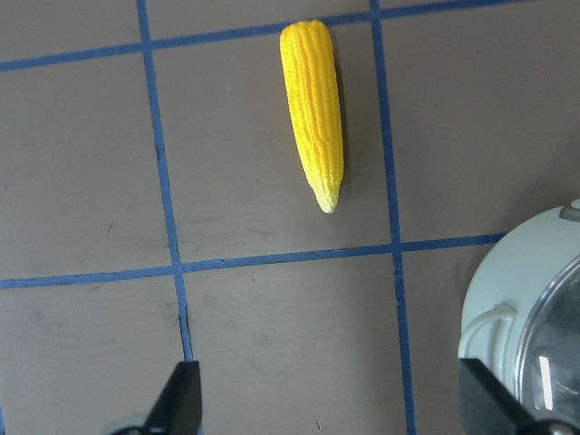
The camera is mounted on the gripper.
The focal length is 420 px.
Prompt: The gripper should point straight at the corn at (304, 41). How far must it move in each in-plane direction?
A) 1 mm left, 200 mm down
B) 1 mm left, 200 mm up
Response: B) 1 mm left, 200 mm up

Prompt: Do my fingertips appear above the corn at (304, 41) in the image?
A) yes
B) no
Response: B) no

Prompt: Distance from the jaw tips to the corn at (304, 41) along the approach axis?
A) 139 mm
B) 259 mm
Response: B) 259 mm

